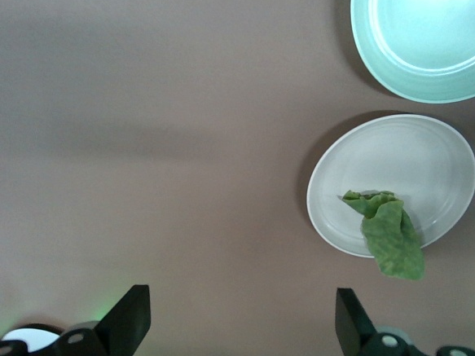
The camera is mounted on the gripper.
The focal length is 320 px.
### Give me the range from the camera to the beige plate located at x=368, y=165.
15.1 inches

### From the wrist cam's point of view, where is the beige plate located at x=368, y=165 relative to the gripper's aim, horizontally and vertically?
Right: 5.4 inches, up: 2.5 inches

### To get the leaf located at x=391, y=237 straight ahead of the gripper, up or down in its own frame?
Down

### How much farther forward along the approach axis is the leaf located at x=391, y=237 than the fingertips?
9.3 inches

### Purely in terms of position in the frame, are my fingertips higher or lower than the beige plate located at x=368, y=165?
Lower

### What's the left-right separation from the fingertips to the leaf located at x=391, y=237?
Right: 6.8 inches

